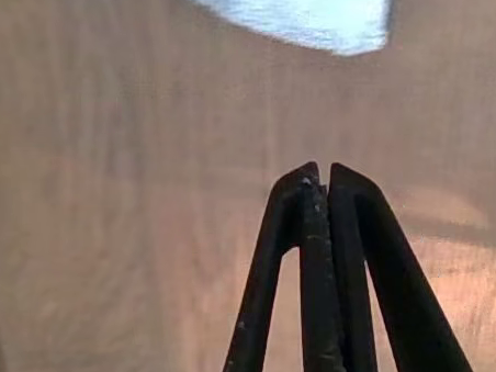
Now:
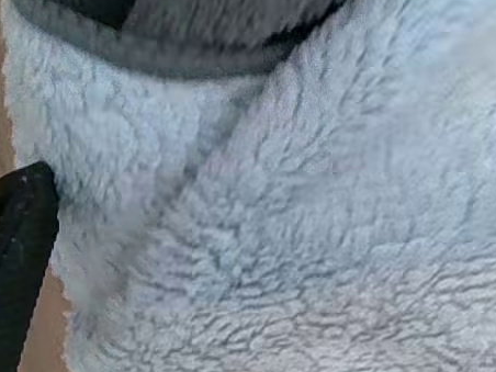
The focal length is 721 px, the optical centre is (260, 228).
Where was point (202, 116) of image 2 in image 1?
out of view
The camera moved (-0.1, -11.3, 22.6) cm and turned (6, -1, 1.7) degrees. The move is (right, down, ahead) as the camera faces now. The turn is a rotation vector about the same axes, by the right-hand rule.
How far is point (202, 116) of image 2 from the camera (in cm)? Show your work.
In image 1: out of view, so can't triangulate
Estimated depth ≈ 10.3 cm
